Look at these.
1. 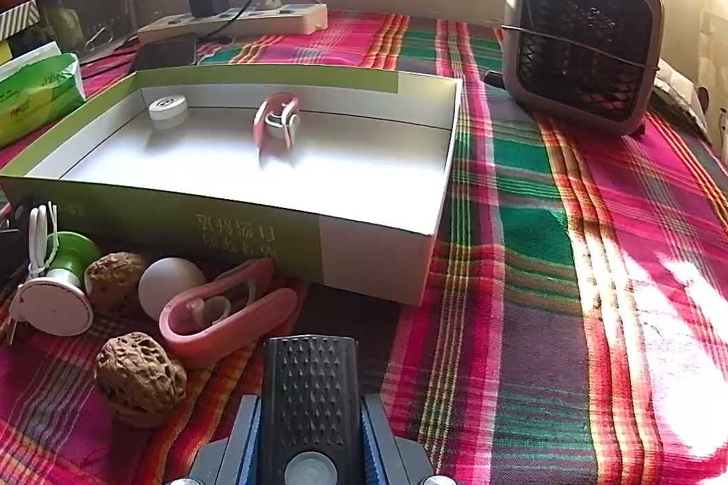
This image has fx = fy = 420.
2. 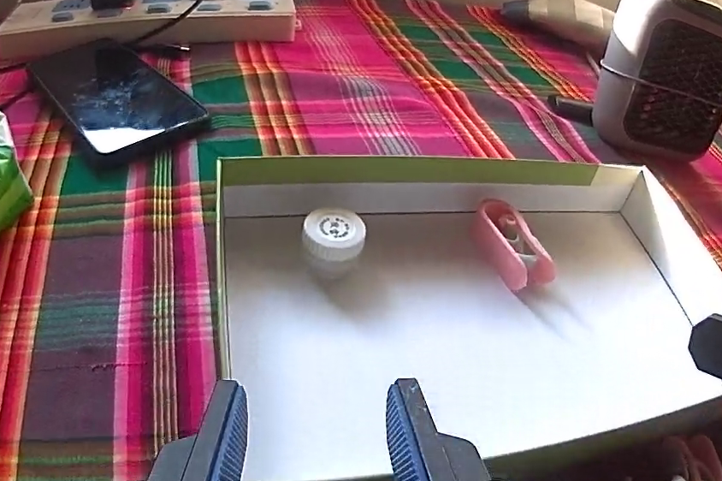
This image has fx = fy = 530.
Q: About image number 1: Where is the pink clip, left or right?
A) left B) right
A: A
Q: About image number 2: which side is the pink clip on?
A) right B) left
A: A
